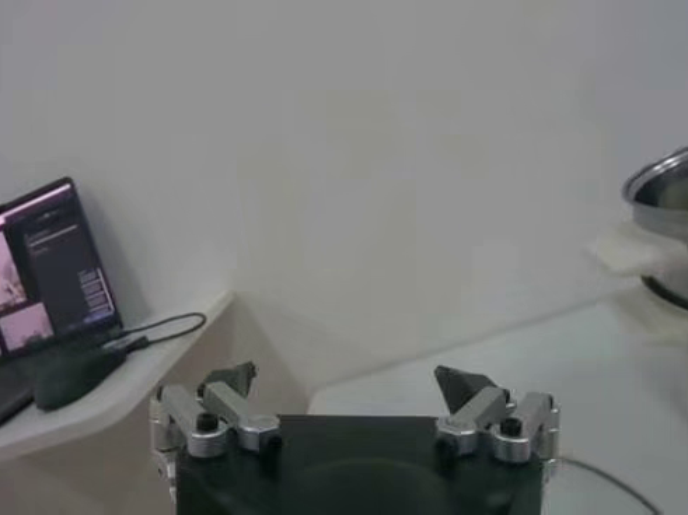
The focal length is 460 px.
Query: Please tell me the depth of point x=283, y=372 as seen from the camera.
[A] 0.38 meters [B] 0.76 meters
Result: [B]
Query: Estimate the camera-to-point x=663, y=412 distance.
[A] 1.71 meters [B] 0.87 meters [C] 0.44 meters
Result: [C]
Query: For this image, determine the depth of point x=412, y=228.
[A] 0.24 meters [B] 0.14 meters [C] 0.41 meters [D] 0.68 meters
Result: [D]
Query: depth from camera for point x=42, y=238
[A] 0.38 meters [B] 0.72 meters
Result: [B]
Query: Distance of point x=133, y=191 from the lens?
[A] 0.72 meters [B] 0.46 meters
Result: [A]
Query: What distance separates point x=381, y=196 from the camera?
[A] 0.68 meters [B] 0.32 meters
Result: [A]
